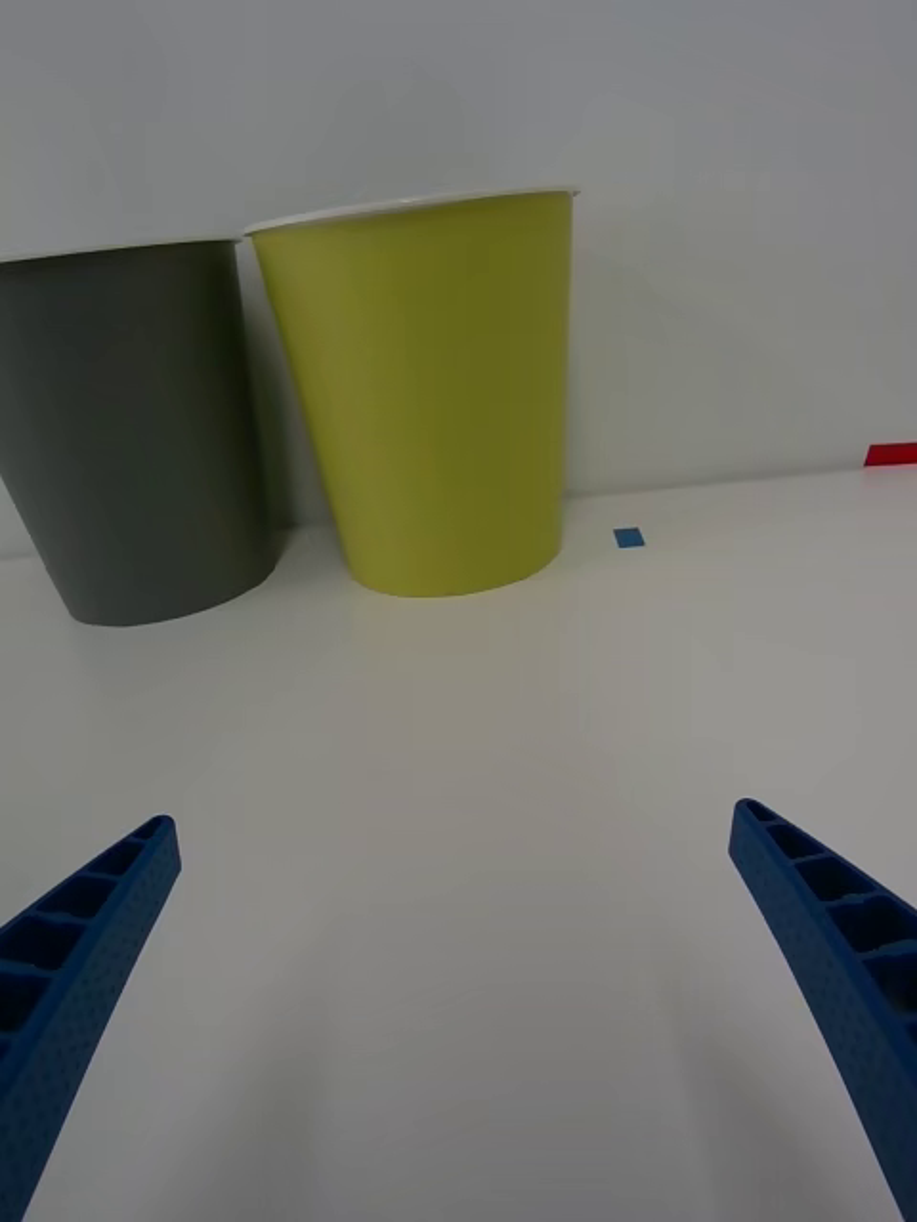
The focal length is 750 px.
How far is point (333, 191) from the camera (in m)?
0.54
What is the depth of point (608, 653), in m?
0.40
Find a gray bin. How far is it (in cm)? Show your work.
Position in the image: (128, 440)
Edges: (103, 251), (151, 620)
Span in the image = √((151 − 103)² + (620 − 251)²) = 372 px
Physical span ≈ 22.7 cm
Depth = focal length × physical span ÷ span in the image = 750 × 22.7 ÷ 372 = 45.8 cm
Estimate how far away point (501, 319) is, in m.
0.41
